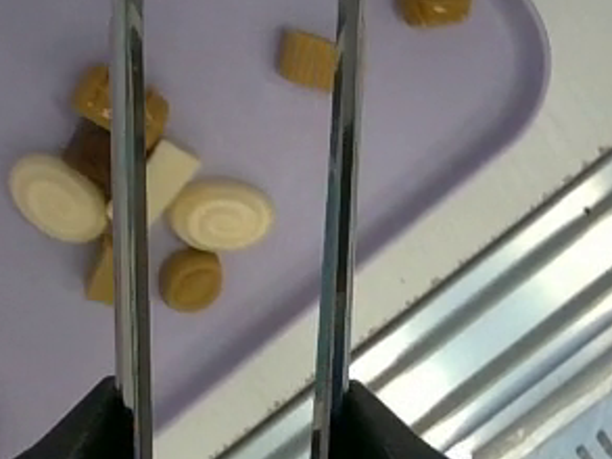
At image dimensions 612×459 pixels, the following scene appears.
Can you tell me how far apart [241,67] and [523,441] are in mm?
202

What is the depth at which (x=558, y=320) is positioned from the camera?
0.35m

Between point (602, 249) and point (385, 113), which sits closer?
point (385, 113)

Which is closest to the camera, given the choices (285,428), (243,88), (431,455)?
(431,455)

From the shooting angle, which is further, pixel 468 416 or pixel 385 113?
pixel 468 416

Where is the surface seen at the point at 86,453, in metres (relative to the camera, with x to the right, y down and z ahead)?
(-0.029, 0.030, 0.106)

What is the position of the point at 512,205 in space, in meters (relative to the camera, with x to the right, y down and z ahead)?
(0.082, -0.009, 0.335)

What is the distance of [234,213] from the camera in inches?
11.61

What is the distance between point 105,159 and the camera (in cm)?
27.9

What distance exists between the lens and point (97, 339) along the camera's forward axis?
30.6 centimetres

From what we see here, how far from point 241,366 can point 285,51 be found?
0.382ft

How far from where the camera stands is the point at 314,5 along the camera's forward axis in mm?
298

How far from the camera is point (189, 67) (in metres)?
0.29

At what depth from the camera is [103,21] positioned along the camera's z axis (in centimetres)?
28.3

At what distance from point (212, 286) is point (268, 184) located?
44mm

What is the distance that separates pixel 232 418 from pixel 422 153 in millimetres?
129

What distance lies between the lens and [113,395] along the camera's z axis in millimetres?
134

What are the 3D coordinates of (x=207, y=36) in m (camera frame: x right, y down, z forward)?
(-0.035, -0.067, 0.292)

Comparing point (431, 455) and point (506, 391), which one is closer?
point (431, 455)

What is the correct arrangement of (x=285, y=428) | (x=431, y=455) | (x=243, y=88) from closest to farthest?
(x=431, y=455) → (x=243, y=88) → (x=285, y=428)

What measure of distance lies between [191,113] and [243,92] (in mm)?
20

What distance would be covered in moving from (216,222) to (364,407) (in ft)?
0.56

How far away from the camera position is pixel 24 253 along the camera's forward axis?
29.3 cm
